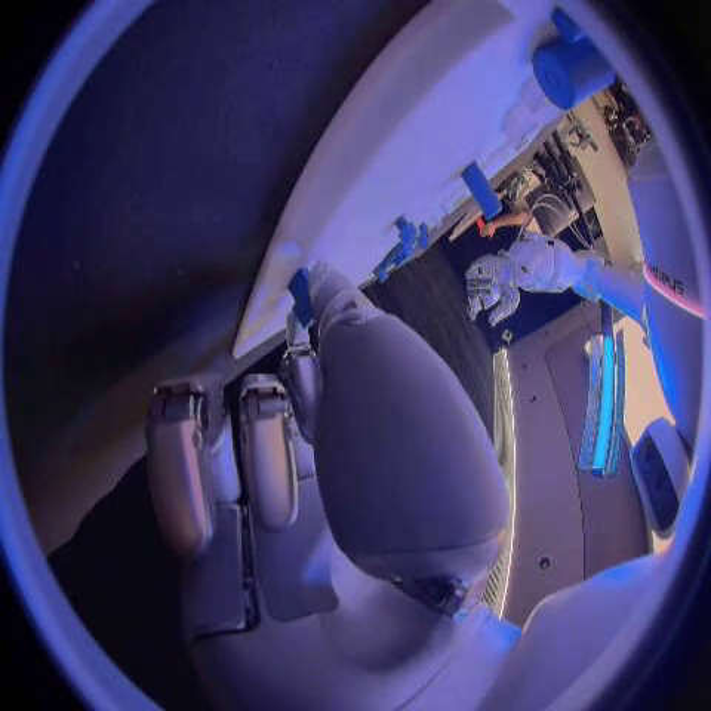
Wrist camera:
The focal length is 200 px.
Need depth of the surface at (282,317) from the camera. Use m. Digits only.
0.172
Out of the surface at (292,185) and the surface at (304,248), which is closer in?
surface at (292,185)
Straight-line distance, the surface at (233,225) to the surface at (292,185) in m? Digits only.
0.026
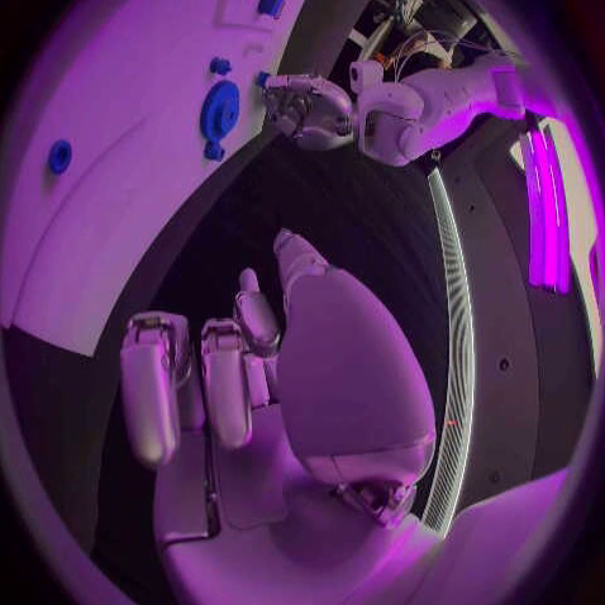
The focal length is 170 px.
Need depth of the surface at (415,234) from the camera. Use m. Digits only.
1.141
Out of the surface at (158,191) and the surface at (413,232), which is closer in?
surface at (158,191)
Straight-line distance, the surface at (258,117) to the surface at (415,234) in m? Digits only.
1.347
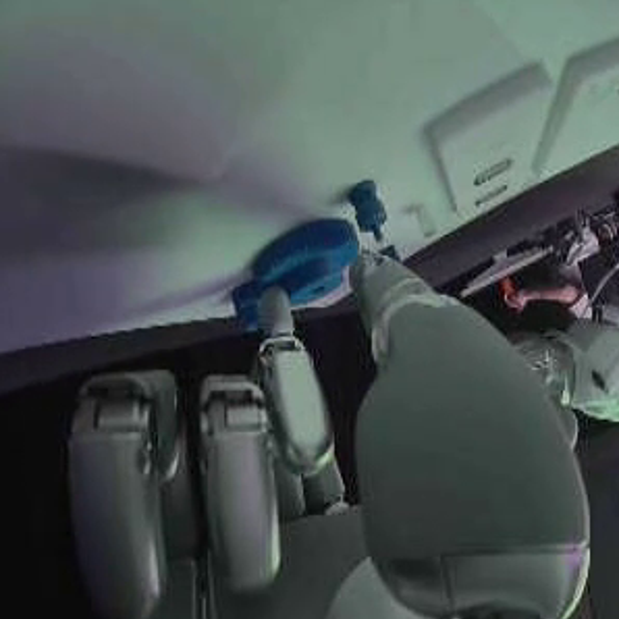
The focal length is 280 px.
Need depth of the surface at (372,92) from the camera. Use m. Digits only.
0.070
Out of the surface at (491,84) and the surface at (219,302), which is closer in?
surface at (491,84)
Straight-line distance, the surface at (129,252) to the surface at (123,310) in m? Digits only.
0.048
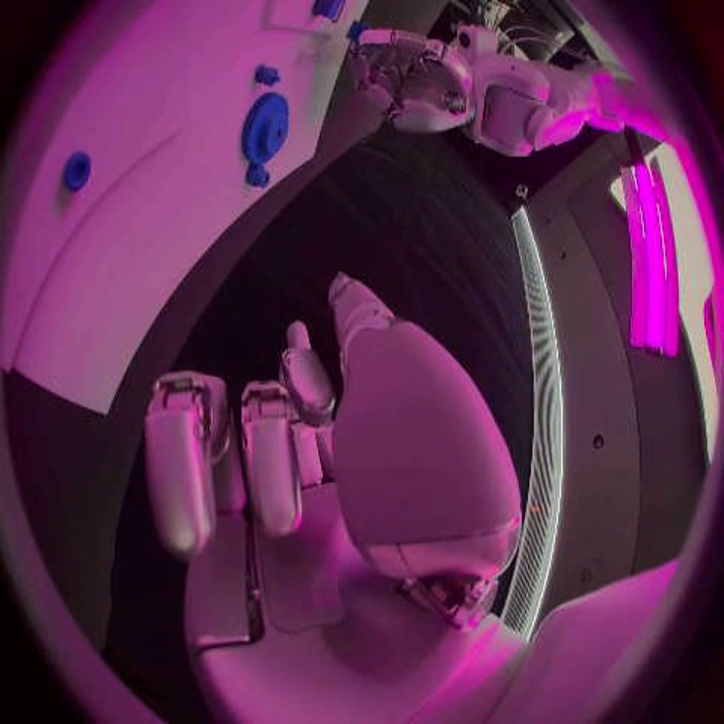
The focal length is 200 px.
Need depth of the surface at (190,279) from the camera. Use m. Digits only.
0.174
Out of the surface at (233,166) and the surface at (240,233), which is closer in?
surface at (233,166)
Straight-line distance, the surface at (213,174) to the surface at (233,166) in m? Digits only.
0.025
